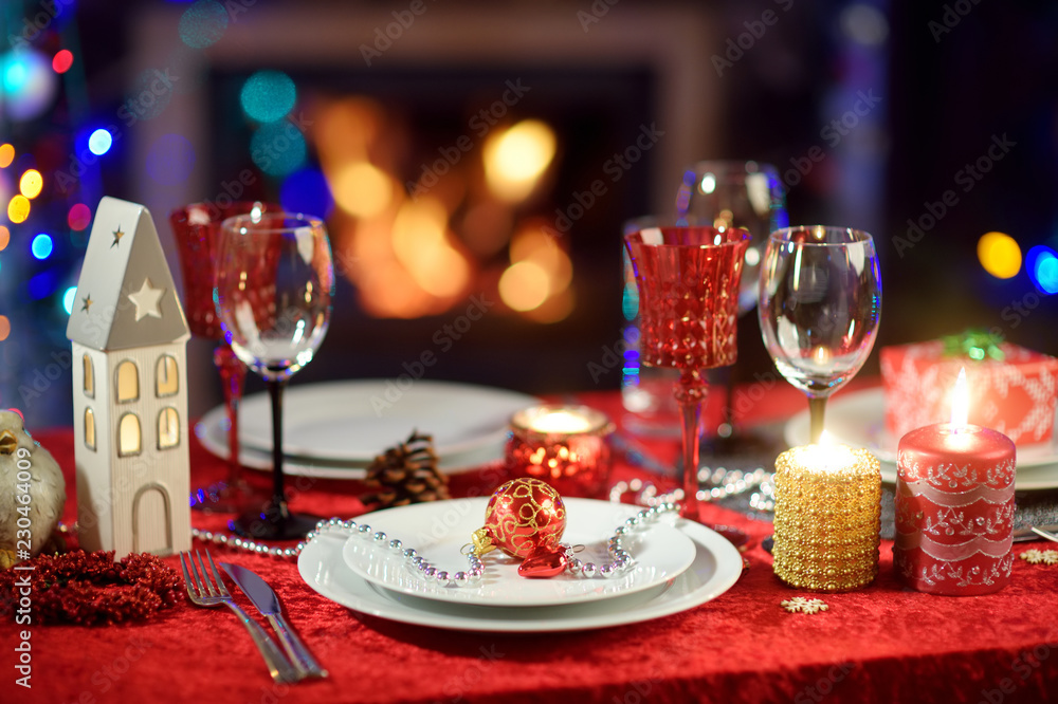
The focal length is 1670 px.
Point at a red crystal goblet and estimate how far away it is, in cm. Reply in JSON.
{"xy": [207, 326], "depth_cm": 119.8}
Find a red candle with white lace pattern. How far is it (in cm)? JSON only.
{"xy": [954, 507], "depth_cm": 99.4}
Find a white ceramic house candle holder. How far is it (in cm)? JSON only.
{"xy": [130, 388], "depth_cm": 105.3}
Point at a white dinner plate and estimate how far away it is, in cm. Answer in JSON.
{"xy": [526, 621], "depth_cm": 92.7}
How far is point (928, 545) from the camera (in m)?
1.004
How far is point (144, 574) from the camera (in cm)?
99.2
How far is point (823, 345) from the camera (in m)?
1.056
